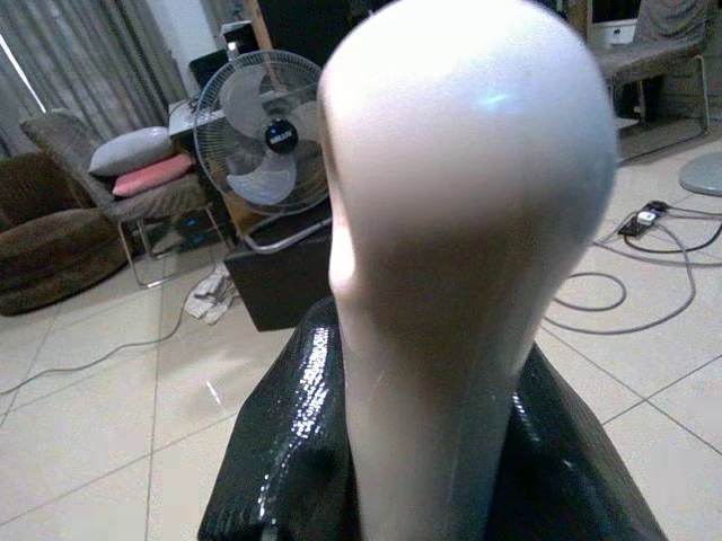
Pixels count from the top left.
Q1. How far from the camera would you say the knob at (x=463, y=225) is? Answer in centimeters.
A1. 5.9 cm

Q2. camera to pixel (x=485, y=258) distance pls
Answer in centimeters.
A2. 6.2 cm

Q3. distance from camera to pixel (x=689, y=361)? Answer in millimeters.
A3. 1019 mm

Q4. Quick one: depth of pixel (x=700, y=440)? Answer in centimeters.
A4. 88.0 cm

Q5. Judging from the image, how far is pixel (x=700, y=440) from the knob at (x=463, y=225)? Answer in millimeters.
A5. 1090 mm

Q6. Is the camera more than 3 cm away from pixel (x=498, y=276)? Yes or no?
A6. yes

